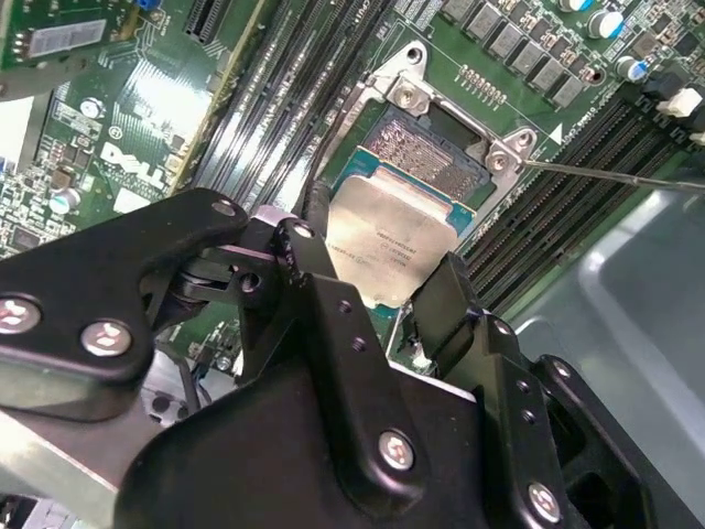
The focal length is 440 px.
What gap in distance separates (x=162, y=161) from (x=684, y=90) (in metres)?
0.198

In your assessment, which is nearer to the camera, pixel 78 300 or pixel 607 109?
pixel 78 300

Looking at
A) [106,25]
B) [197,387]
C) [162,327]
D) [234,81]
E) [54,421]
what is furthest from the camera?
[197,387]

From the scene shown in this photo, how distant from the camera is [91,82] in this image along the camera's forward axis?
163 millimetres

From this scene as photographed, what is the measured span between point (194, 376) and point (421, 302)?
13.5 cm

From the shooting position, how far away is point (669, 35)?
154mm

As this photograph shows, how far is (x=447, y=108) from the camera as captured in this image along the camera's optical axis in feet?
0.533

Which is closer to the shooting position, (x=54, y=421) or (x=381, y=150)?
(x=54, y=421)

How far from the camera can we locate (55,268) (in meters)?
0.066

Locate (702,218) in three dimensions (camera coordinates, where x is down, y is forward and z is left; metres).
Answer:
(-0.017, 0.167, -0.136)

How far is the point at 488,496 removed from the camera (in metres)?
0.070

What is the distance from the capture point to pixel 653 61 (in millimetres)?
159

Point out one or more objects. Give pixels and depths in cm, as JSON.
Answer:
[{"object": "socket", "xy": [431, 150], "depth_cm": 17.5}]

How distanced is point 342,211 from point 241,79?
0.068 meters

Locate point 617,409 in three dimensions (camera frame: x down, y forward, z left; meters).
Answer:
(0.054, 0.158, -0.098)

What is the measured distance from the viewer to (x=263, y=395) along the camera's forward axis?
69mm

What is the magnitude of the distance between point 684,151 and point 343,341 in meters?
0.179

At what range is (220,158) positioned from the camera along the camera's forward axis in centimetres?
17.7
